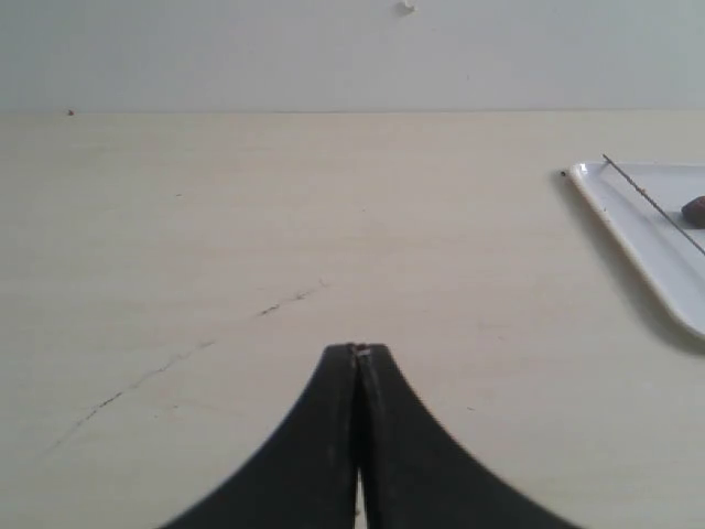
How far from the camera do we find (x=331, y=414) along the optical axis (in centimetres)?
8.6

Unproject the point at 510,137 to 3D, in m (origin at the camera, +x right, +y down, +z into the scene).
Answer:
(0.185, -0.118, 0.628)

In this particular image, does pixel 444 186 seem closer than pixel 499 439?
No

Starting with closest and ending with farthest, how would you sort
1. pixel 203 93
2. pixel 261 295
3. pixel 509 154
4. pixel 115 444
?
pixel 115 444
pixel 261 295
pixel 509 154
pixel 203 93

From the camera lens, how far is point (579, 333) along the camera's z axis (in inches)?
14.51

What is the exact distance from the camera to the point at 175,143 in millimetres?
593

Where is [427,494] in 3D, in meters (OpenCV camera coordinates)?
(0.009, 0.030, 0.065)

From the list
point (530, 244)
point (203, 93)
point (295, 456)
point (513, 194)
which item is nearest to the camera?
point (295, 456)

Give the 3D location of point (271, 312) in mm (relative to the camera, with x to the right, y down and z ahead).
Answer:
(-55, 51, 377)

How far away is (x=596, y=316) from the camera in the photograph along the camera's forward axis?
1.253ft

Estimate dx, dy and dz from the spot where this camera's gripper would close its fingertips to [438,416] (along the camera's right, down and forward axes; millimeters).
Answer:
(49, 69, 191)

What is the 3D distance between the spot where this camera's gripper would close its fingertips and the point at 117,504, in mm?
208

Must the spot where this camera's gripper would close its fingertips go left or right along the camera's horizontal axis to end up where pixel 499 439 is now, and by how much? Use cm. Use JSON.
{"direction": "right", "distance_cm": 8.0}

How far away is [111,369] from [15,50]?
0.450 meters

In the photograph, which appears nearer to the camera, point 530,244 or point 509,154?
point 530,244

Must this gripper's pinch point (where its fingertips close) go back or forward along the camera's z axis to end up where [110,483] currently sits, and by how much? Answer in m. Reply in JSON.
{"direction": "forward", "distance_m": 0.154}

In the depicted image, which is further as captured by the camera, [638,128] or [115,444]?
[638,128]

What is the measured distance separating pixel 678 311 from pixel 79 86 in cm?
63.9

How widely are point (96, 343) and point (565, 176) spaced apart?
0.448 m

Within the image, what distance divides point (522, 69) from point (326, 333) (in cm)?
48.4

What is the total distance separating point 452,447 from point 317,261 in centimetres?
35.2

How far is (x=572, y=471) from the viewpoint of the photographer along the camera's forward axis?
285mm

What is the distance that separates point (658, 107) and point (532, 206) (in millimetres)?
372

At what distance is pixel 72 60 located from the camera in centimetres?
61.4

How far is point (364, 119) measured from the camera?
0.667 metres

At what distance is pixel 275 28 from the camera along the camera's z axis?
2.032ft

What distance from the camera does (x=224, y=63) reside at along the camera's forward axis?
63.6 centimetres
